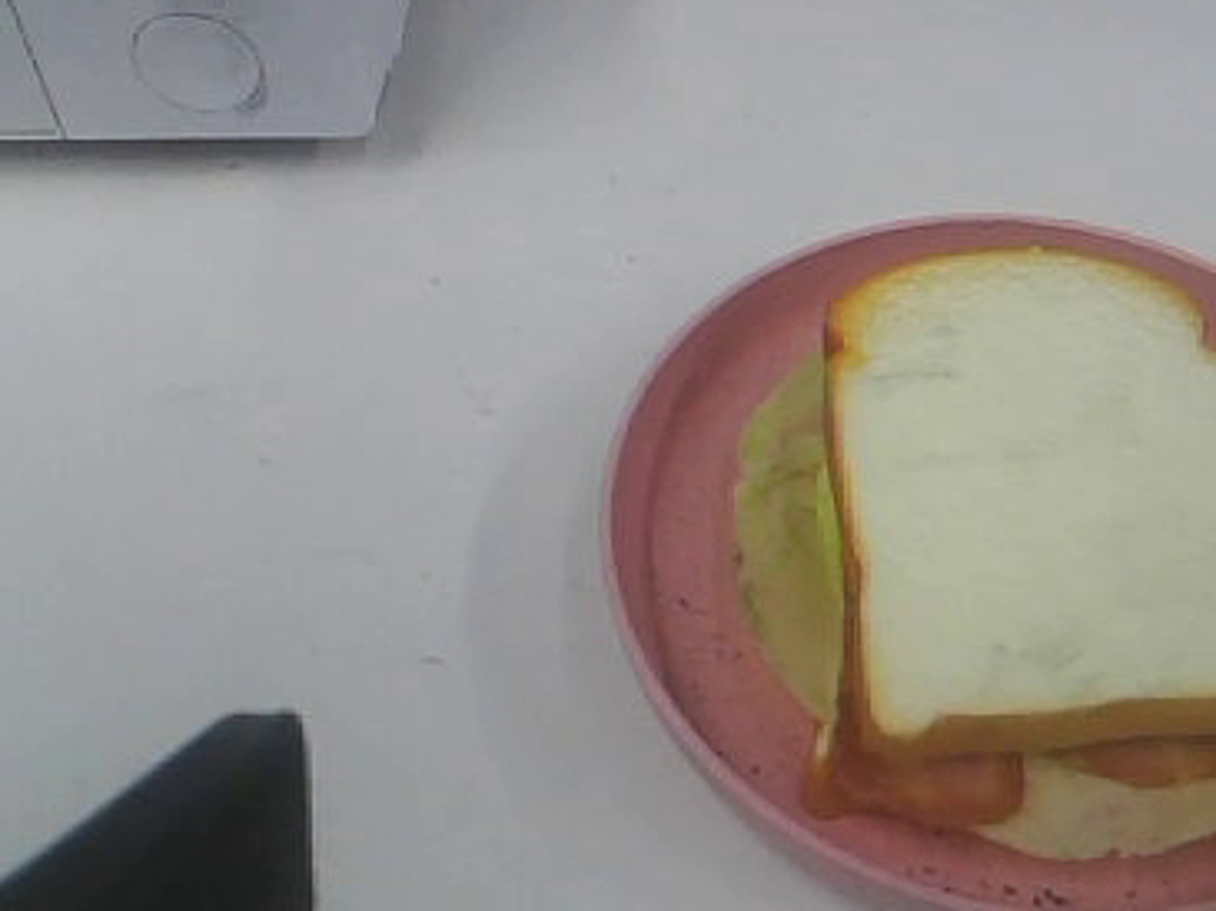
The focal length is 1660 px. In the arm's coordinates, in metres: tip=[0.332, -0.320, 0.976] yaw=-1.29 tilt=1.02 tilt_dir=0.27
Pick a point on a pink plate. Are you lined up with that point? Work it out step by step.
Pink plate: at (692, 563)
Where the gripper would land, going straight down: below the image
Error right in the image ≈ -0.013 m
Error up in the image ≈ 0.172 m
Image right, in the arm's axes = (cos(yaw), sin(yaw)) = (cos(-1.29), sin(-1.29)) = (0.277, -0.961)
Image up, in the arm's axes = (-sin(yaw), cos(yaw)) = (0.961, 0.277)
Move = error right × image right + error up × image up = -0.013 × (0.277, -0.961) + 0.172 × (0.961, 0.277) = (0.162, 0.060) m
New position = tip + move = (0.332, -0.320) + (0.162, 0.060) = (0.494, -0.260) m
Distance to move = √(0.162² + 0.060²) = 0.173 m
Lined up (within 0.02 m)? 0.173 ≥ 0.02, so no
